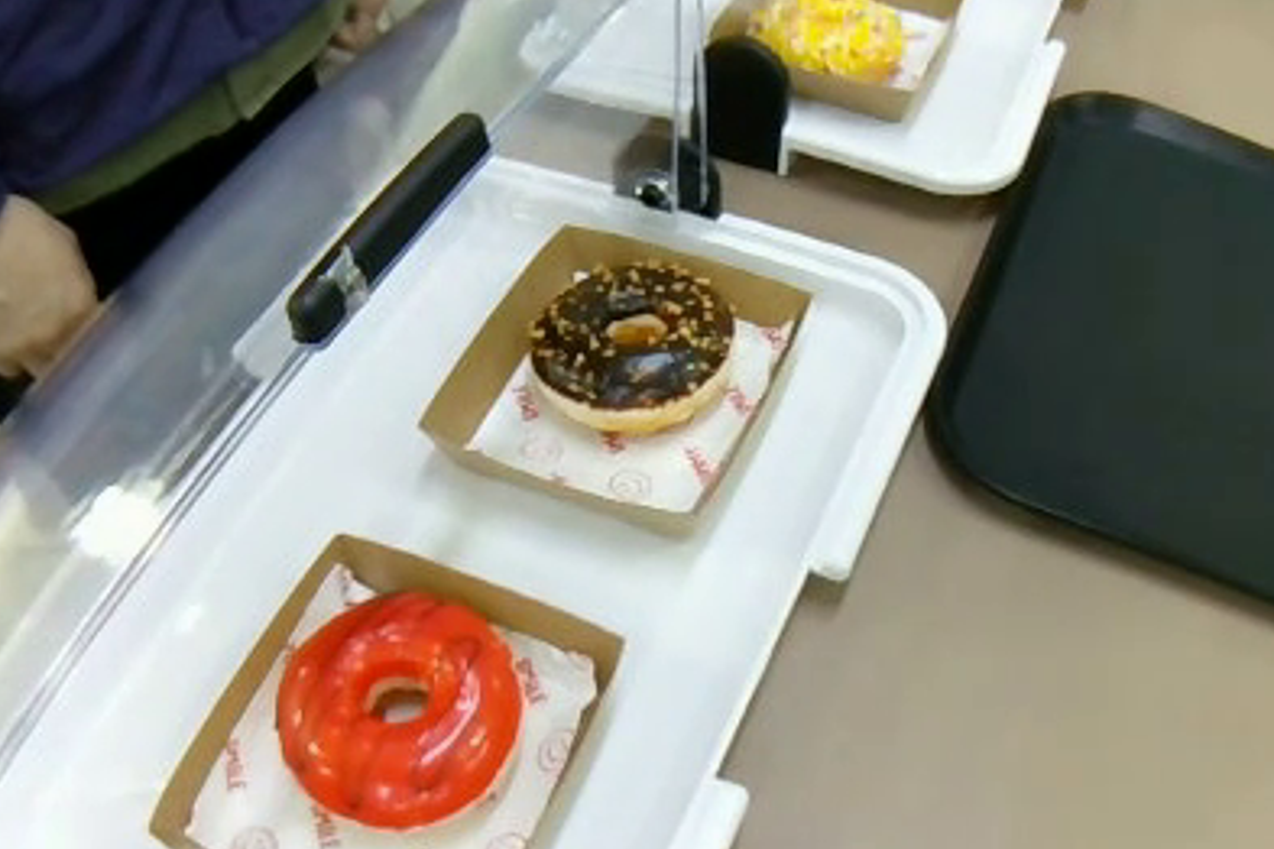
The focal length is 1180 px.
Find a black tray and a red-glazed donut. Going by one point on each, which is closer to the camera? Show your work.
Black tray: pixel (1188, 374), depth ≈ 55.6 cm
Red-glazed donut: pixel (380, 772), depth ≈ 39.9 cm
Depths: 39.9 < 55.6
Answer: red-glazed donut
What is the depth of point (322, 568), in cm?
45.8
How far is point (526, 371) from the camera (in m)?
0.534
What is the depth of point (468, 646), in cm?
42.8
